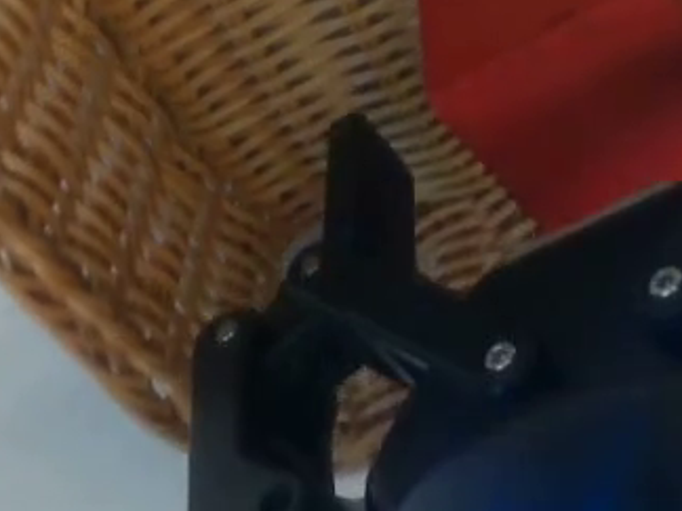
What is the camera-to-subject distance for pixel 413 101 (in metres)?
0.306

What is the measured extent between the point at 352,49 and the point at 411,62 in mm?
14

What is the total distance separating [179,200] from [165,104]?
0.077ft

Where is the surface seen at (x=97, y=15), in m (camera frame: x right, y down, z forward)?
(-0.055, -0.055, 0.294)

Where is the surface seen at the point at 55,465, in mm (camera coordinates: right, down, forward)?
(-92, 68, 425)

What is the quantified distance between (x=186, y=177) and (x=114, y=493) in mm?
161

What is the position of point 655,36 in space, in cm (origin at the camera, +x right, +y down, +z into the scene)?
(5.8, -4.1, 23.4)

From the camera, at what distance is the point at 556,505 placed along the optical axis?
0.385 ft

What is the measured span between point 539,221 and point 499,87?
0.115ft

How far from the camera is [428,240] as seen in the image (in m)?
0.330

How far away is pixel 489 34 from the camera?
0.813ft

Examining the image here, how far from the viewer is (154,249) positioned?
0.994 feet

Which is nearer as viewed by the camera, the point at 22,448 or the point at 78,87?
the point at 78,87

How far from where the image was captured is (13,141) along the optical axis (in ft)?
0.898

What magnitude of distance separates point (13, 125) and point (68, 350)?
2.06 inches

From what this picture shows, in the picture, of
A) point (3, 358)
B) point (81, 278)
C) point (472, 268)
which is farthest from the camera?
point (3, 358)

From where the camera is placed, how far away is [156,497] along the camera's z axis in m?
0.437

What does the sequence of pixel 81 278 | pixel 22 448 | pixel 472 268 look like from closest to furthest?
pixel 81 278 < pixel 472 268 < pixel 22 448

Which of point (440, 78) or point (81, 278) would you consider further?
point (81, 278)

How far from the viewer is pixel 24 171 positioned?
27.3 centimetres

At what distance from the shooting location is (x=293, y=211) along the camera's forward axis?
331mm

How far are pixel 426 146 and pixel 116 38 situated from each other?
0.078 metres

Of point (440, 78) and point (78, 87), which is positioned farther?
point (78, 87)
